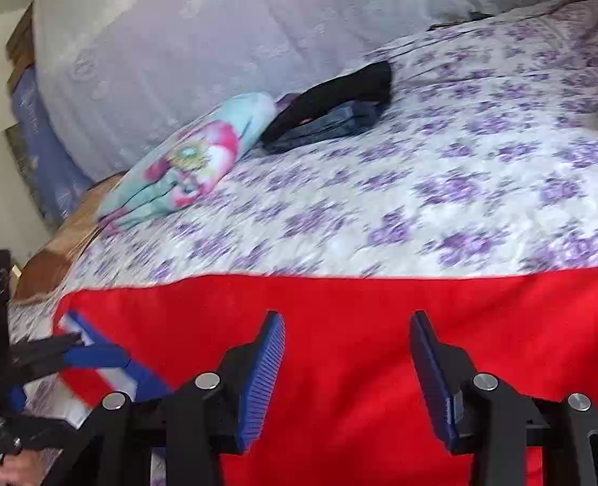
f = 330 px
Between the spot at column 471, row 61 and the spot at column 232, row 377, the lens is nearest to the spot at column 232, row 377.
Between the spot at column 93, row 337 and the spot at column 527, row 81, the lens is nearest to the spot at column 93, row 337.
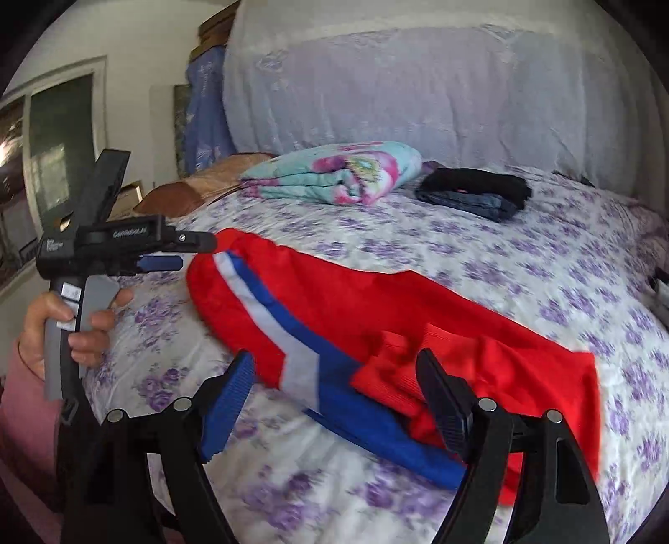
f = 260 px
Between the spot at column 391, row 229 and the spot at column 144, row 150, the lens is nearest to the spot at column 391, row 229.
Between the spot at column 249, row 428 and the spot at column 299, row 129, the lens is nearest to the spot at column 249, row 428.
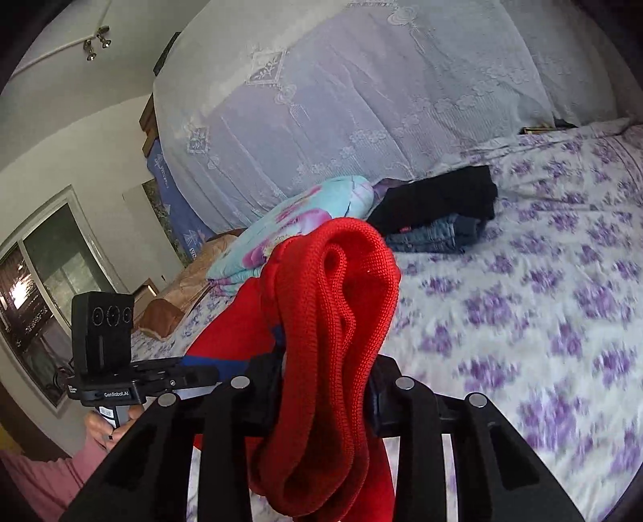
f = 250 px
Between the spot at column 236, row 219 and the spot at column 385, row 202, the lens is nearest to the spot at column 385, row 202.
Between the spot at column 484, row 207 and the spot at column 412, row 253, the lens is nearest to the spot at column 484, row 207.
